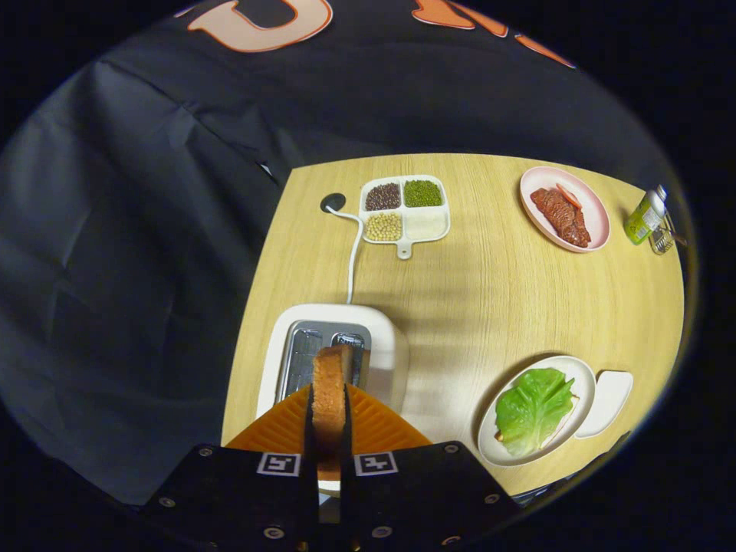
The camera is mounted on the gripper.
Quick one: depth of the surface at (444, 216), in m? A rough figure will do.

Depth: 0.40m.

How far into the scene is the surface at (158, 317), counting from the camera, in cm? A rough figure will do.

53cm or so.

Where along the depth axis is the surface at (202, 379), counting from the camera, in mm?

Around 654mm.

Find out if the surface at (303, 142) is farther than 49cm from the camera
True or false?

True

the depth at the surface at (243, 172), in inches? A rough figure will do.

Somewhere near 27in.

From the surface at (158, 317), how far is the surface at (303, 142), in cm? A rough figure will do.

Estimated: 78cm.

